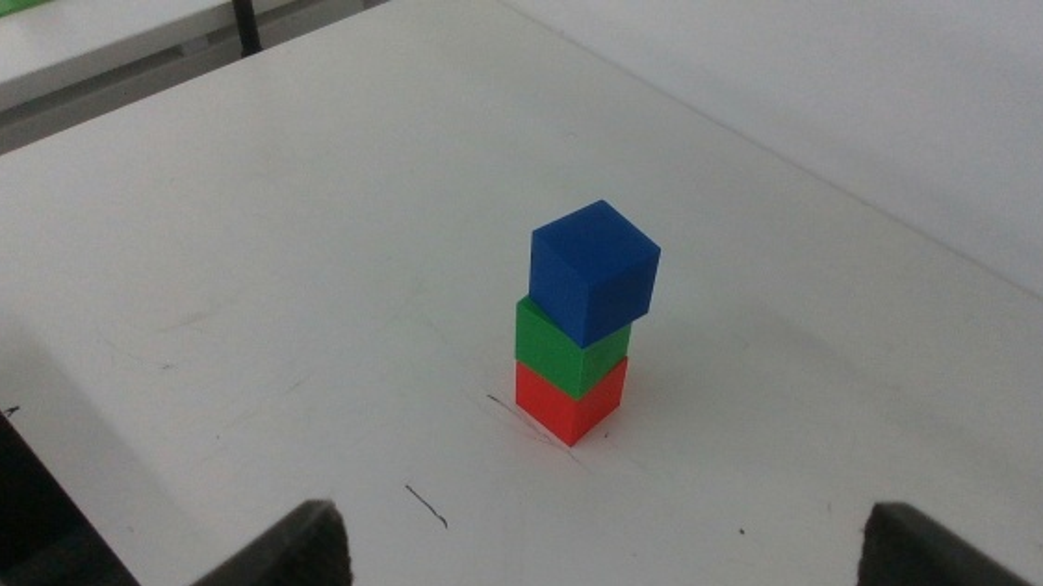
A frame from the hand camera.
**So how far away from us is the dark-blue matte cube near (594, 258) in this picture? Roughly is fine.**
Approximately 44cm.

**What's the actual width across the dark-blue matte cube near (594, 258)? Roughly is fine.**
Approximately 7cm.

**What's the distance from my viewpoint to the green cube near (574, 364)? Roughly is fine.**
Approximately 48cm.

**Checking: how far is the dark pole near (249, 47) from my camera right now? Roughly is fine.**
Approximately 89cm.

